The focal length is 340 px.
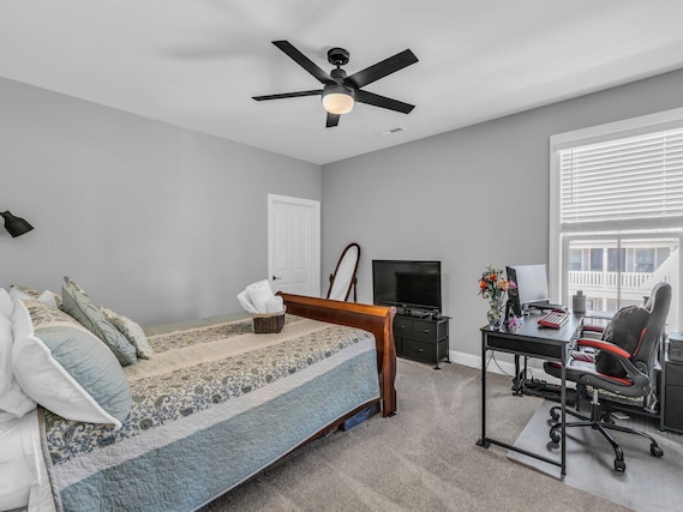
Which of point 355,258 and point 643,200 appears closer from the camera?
point 643,200

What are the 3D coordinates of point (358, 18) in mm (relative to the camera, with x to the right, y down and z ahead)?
(104, -1430, 2019)

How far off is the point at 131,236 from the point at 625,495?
431 centimetres

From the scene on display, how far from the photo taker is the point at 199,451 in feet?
5.13

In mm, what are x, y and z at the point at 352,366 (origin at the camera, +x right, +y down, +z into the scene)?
(80, 789, 2401)

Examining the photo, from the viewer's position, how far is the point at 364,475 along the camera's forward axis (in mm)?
1994

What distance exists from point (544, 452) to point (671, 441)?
3.04 feet

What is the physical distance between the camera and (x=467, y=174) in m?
3.80

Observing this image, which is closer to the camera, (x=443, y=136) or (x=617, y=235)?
(x=617, y=235)

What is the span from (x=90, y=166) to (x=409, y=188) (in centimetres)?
343

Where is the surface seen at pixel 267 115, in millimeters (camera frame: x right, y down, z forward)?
(-756, -1436, 3456)

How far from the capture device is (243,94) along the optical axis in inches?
118

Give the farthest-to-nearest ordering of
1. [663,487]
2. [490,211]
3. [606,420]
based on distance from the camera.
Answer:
1. [490,211]
2. [606,420]
3. [663,487]

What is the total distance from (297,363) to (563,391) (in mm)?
1609

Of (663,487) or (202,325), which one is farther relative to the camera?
(202,325)

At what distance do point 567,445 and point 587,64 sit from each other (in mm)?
2766

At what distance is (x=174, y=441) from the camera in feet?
4.91

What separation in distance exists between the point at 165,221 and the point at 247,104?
61.2 inches

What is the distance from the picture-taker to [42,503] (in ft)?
3.91

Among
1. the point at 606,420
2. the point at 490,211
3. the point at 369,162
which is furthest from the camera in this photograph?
the point at 369,162

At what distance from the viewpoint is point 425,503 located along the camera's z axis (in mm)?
1764

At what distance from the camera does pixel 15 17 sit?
2.07 meters

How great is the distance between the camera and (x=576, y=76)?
105 inches
